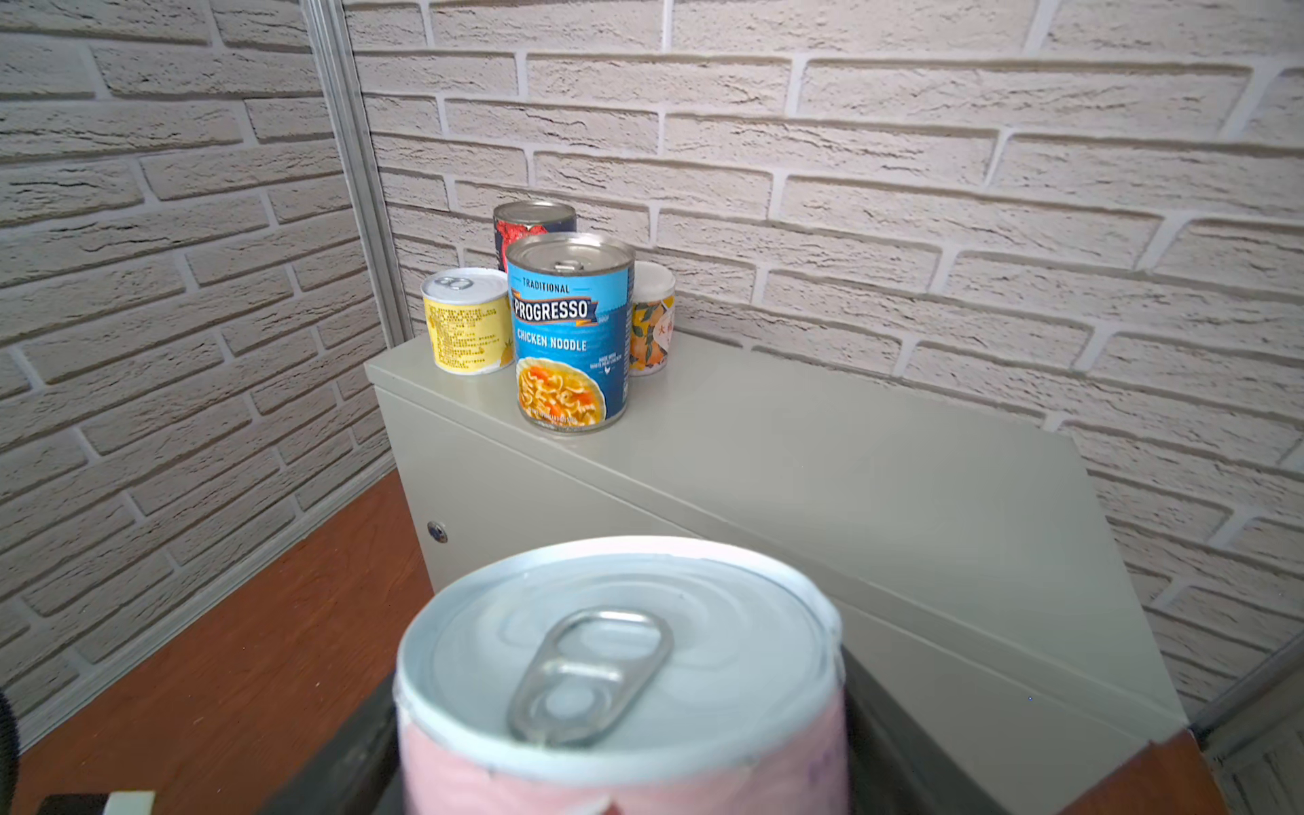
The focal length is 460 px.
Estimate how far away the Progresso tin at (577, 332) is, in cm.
30.4
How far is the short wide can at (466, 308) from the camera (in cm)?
38.8
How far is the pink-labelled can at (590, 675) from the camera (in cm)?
7.2
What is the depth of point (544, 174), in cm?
60.0
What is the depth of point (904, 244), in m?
0.459
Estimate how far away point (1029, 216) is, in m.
0.408
